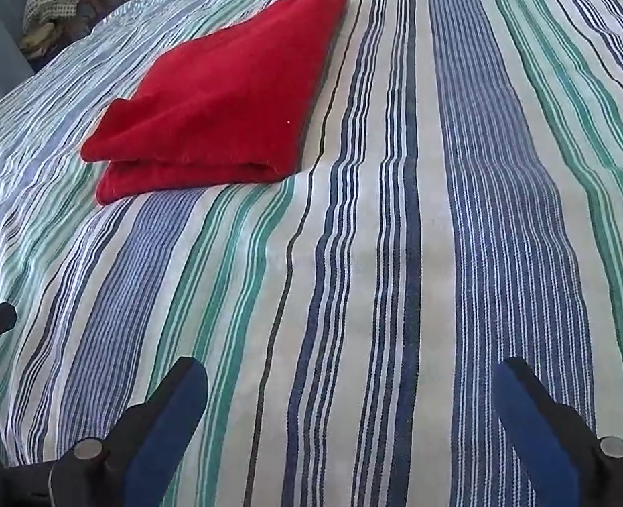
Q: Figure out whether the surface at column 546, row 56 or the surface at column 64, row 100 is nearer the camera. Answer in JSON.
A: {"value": "surface at column 546, row 56"}
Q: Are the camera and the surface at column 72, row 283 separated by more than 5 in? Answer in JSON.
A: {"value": true}
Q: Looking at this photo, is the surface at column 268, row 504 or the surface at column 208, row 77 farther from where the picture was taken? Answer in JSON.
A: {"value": "surface at column 208, row 77"}
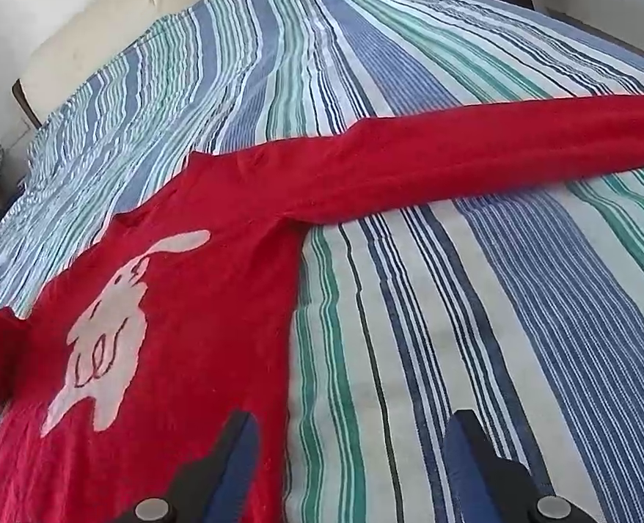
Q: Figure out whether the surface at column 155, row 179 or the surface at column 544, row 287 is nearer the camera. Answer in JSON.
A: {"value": "surface at column 544, row 287"}
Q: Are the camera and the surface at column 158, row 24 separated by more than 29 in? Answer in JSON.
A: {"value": true}
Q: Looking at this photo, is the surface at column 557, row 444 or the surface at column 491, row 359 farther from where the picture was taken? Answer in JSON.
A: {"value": "surface at column 491, row 359"}
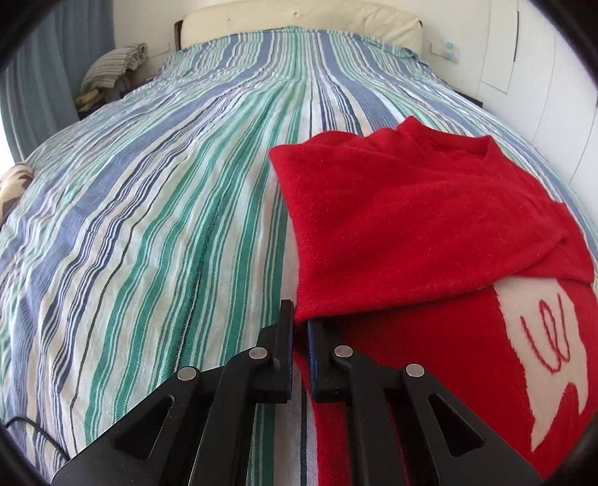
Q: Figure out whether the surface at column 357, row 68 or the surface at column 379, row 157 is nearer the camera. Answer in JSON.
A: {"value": "surface at column 379, row 157"}
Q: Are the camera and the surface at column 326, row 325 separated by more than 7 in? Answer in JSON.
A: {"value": false}
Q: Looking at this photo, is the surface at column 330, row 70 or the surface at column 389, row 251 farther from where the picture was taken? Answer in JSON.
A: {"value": "surface at column 330, row 70"}
